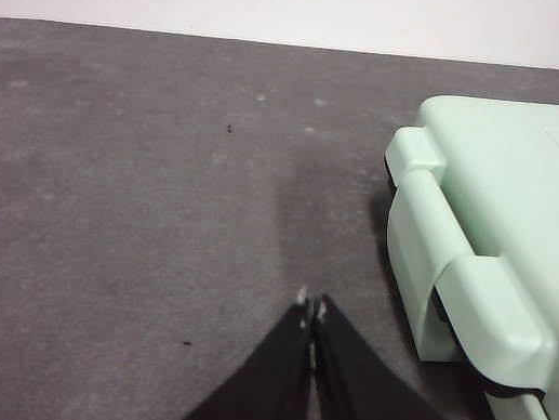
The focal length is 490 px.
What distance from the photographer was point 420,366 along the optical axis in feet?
0.826

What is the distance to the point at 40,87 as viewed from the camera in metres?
0.486

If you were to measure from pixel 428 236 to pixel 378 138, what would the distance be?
245 mm

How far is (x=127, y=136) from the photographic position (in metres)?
0.422

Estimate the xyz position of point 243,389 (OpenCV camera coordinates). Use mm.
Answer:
(-6, 29, 81)

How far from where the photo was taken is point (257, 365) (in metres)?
0.088

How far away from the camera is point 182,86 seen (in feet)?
1.717

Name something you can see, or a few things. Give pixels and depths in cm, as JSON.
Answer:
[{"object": "grill plate", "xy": [532, 248], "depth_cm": 20.2}]

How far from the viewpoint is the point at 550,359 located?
17.1 centimetres

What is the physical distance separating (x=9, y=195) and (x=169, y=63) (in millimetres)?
287

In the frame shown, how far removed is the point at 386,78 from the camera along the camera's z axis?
2.006 ft

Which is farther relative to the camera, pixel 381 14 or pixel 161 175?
pixel 381 14

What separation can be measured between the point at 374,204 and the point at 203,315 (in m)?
0.165

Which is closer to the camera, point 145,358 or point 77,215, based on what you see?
point 145,358

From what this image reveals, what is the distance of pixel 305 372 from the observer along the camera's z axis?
0.360 feet

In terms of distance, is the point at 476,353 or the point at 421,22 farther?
the point at 421,22

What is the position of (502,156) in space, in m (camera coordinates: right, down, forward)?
(0.123, -0.030, 0.265)

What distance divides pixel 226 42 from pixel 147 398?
21.23 inches
